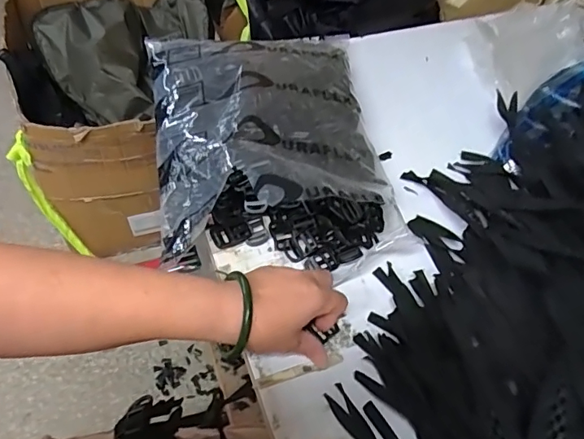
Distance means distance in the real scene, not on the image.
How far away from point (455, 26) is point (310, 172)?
0.460m

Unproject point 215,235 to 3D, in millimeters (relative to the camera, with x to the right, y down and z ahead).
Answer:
(-85, 18, 537)

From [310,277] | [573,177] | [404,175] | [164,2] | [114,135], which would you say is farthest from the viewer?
[164,2]

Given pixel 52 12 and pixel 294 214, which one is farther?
pixel 52 12

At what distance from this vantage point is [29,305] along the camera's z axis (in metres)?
0.332

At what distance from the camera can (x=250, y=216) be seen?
21.72 inches

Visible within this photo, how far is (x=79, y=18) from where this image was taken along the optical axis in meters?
1.063

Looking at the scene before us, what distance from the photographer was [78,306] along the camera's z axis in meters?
0.346

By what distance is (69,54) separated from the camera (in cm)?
102.0

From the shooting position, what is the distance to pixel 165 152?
55.3 cm

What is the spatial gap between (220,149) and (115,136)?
51.9 centimetres

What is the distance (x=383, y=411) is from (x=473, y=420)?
0.250 feet

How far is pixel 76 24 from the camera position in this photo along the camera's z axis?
104.4 cm

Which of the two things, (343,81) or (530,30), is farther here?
(530,30)

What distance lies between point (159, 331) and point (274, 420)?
141 millimetres

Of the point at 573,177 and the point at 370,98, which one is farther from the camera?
the point at 370,98

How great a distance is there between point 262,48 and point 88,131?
1.465ft

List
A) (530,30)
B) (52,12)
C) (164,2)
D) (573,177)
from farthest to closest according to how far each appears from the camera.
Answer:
1. (164,2)
2. (52,12)
3. (530,30)
4. (573,177)

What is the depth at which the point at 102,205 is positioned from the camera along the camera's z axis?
110.1 centimetres

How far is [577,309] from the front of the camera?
437 millimetres

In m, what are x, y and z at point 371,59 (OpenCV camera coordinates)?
(0.117, -0.236, 0.726)

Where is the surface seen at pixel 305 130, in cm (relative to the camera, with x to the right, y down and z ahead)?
(1.6, -10.5, 57.9)

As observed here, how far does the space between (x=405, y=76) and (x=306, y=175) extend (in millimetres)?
295
